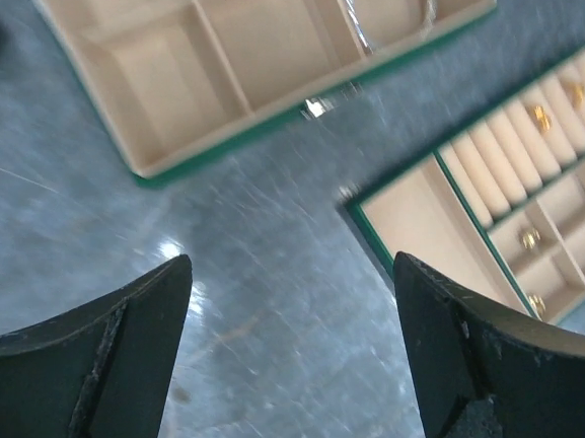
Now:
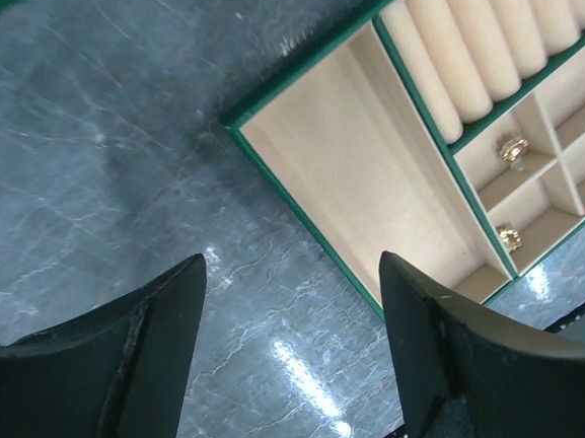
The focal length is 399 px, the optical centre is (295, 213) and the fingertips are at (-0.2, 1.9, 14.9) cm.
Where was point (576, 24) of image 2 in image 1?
[557, 164]
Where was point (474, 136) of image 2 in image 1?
[501, 226]
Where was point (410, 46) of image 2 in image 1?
[456, 170]
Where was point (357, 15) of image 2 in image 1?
[425, 153]
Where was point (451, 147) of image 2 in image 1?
[486, 231]
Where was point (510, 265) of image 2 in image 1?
[538, 319]
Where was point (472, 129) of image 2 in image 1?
[499, 222]
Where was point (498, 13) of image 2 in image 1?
[507, 155]
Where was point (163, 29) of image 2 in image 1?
[321, 157]
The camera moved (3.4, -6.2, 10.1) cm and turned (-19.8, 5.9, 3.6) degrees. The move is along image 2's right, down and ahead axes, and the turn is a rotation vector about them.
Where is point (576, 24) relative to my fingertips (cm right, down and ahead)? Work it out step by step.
In image 1: (557, 164)
Lens distortion: small
Without the rotation = (557, 164) rotated by (19.8, -5.9, -3.6) degrees = (519, 3)
Shift in x = 519 - 576 = -57 px
Pixels from centre = 519 - 295 = 224 px
Depth = (focal length · move right - pixels from centre · move ahead) / shift = (399 · 3.4 - 224 · 10.1) / (-57) = (1356.6 - 2262.4) / (-57) = -905.8 / (-57) = 15.9 cm
Right of the camera ≈ 11.4 cm
Down from the camera ≈ -7.6 cm
Offset = (right, down, depth) - fingertips = (11.4, -7.6, 15.9) - (-0.2, 1.9, 14.9) = (11.6, -9.5, 1.0) cm
If I closed now, would that point be between the fingertips? no
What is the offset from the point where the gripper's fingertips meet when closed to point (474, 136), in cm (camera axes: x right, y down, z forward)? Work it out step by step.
In image 1: (501, 226)
Lens distortion: small
Without the rotation = (501, 226) rotated by (19.8, -5.9, -3.6) degrees = (457, 74)
Shift in y = 74 - 136 = -62 px
Pixels from centre = 74 - 213 = -139 px
Depth = (focal length · move down - pixels from centre · move ahead) / shift = (399 · (-6.2) - (-139) · 10.1) / (-62) = (-2473.8 - (-1403.9)) / (-62) = -1069.9 / (-62) = 17.3 cm
Right of the camera = (x - centre x) · depth / focal length = (474 - 295) · 17.3 / 399 = 7.8 cm
Down from the camera = (y - centre y) · depth / focal length = (136 - 213) · 17.3 / 399 = -3.3 cm
Offset = (right, down, depth) - fingertips = (7.8, -3.3, 17.3) - (-0.2, 1.9, 14.9) = (8.0, -5.2, 2.4) cm
If I closed now, would that point be between the fingertips? no
